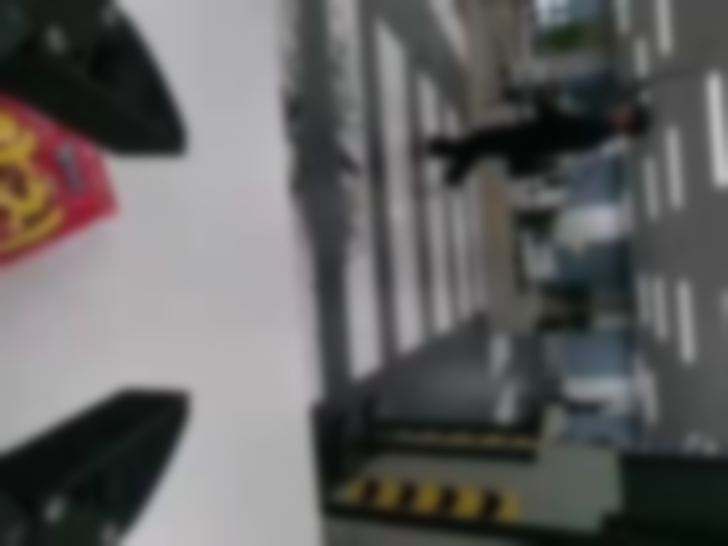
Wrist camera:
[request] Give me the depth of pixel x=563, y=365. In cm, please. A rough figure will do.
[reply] ~1118 cm
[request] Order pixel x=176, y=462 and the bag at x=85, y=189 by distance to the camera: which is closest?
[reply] the bag at x=85, y=189
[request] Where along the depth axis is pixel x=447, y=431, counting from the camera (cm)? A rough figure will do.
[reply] ~265 cm
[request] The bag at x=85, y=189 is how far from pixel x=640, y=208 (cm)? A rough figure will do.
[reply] ~1122 cm
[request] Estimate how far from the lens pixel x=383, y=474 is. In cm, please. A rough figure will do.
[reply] ~246 cm
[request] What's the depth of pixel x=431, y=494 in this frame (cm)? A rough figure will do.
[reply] ~225 cm
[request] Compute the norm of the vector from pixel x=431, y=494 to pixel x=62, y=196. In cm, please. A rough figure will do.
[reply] ~227 cm
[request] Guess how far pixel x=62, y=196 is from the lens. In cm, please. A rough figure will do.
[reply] ~31 cm
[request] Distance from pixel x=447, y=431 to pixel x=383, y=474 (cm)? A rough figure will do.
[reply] ~43 cm
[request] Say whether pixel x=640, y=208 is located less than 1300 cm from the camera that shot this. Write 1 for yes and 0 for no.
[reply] 1
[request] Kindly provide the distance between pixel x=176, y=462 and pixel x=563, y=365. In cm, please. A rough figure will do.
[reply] ~1187 cm
